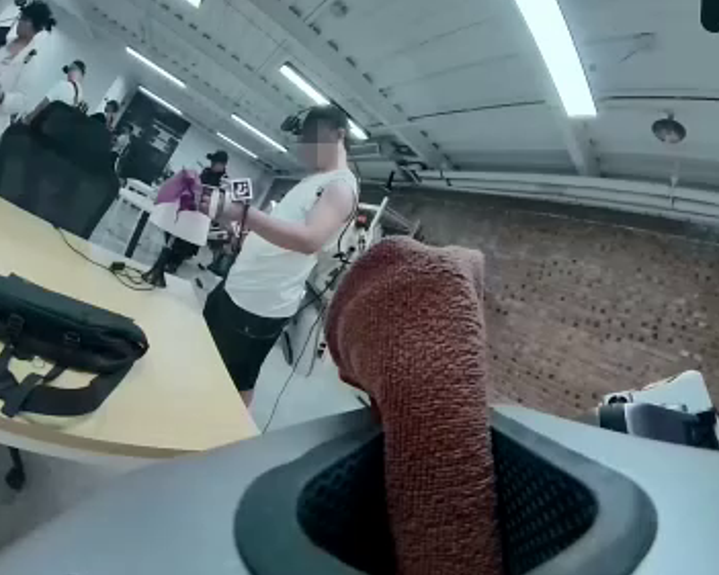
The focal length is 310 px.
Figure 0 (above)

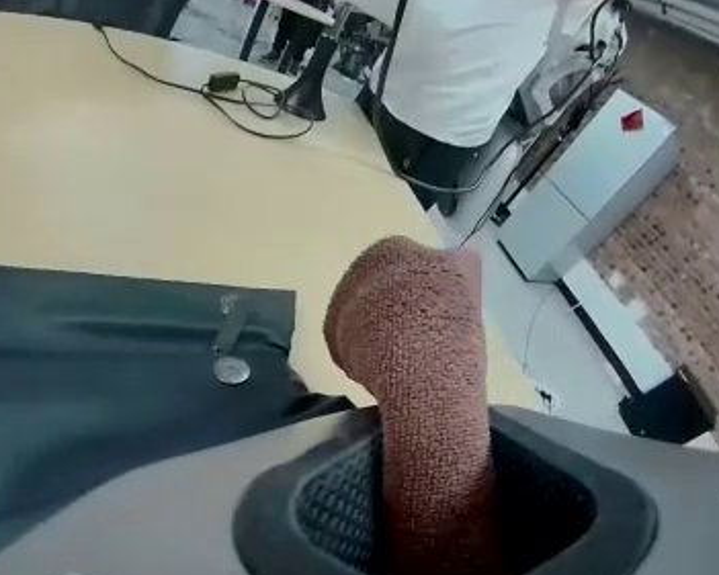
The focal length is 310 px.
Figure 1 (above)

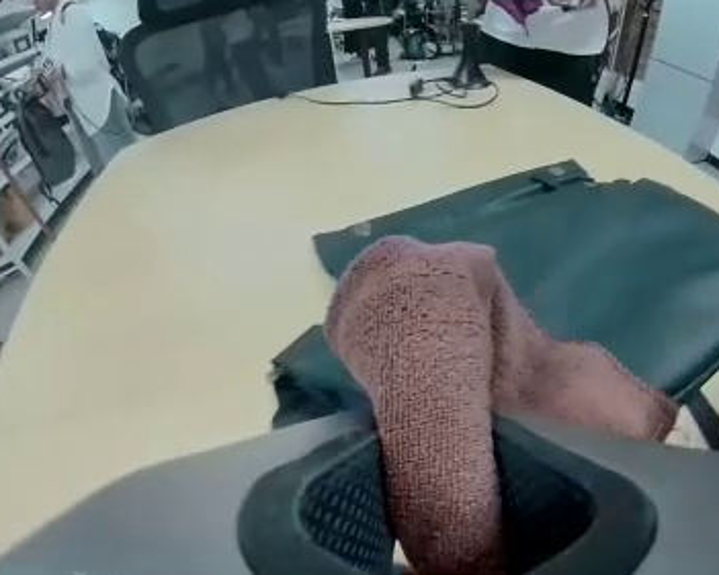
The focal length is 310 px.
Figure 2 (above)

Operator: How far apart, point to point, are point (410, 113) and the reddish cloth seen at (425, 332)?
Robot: around 0.51m
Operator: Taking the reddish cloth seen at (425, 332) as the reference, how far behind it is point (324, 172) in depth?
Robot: around 0.30m
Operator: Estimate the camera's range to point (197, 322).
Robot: around 0.27m
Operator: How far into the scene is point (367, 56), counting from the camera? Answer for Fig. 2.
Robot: around 2.61m
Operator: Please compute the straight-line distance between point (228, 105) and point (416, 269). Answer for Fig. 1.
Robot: around 0.46m
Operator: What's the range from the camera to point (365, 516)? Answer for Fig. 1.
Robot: around 0.08m
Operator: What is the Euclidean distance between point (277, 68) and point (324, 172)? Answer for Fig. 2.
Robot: around 0.53m
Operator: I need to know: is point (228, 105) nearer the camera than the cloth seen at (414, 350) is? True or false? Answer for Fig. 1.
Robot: false
